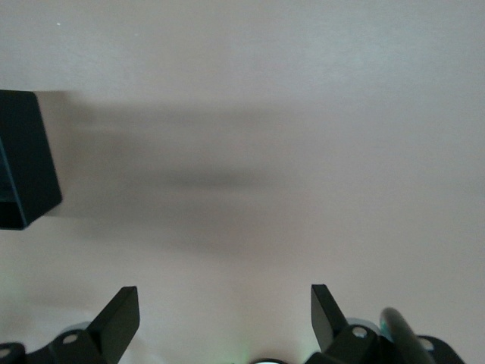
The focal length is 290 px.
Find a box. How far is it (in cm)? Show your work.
Pixel: (26, 158)
Opposite edges: (31, 92), (31, 223)
Apparent size = 223 - 92 = 131 px
Real size: about 23.6 cm
Depth = focal length * real size / apparent size = 290 * 23.6 / 131 = 52.2 cm
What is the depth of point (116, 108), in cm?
53.0
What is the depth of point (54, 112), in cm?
55.2
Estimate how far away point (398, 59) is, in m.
0.430
